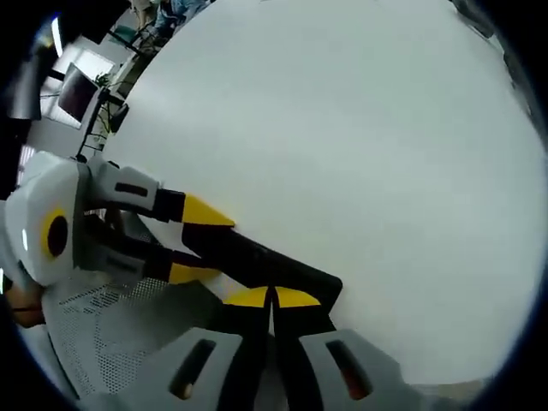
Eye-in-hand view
Can you tell how far point (237,56) is from the camera? (Unit: centimeters) Format: JSON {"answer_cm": 20.2}
Can you tell how far point (259,77) is from the camera? (Unit: centimeters) Format: JSON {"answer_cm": 17.7}
Can you tell how far point (348,142) is from the camera? (Unit: centimeters) Format: JSON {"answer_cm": 13.3}
Can you tell how far point (303,100) is from the camera? (Unit: centimeters) Format: JSON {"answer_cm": 15.3}
Can you tell how far point (147,103) is from the camera? (Unit: centimeters) Format: JSON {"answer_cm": 29.9}
Can you tell how far point (282,248) is from the camera? (Unit: centimeters) Format: JSON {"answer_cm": 14.3}
